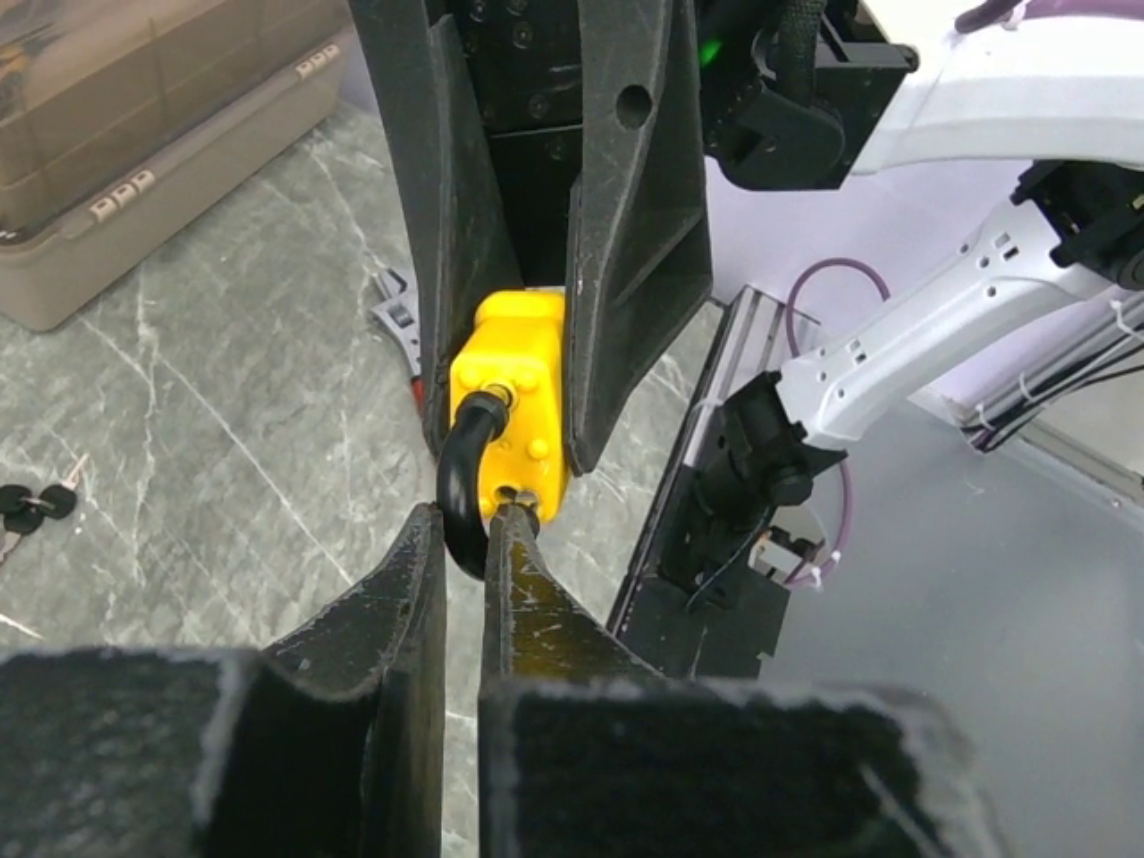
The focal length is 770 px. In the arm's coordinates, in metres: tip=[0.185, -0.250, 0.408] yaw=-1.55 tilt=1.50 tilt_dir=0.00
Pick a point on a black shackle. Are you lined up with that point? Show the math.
Black shackle: pixel (458, 481)
Where the gripper would land, going straight down: (317, 822)
Offset right in the image ≈ -0.006 m, ignoring height (the point only appears right of the landing spot because of the viewpoint)
Offset up in the image ≈ 0.004 m
Image right, in the arm's axes = (cos(yaw), sin(yaw)) = (cos(-1.55), sin(-1.55)) = (0.021, -1.000)
Image up, in the arm's axes = (-sin(yaw), cos(yaw)) = (1.000, 0.021)
Move = offset right × image right + offset up × image up = -0.006 × (0.021, -1.000) + 0.004 × (1.000, 0.021) = (0.004, 0.006) m
New position = tip + move = (0.185, -0.250) + (0.004, 0.006) = (0.189, -0.244) m
Length of the move = √(0.004² + 0.006²) = 0.007 m
Lined up (within 0.02 m)? 0.007 < 0.02, so yes
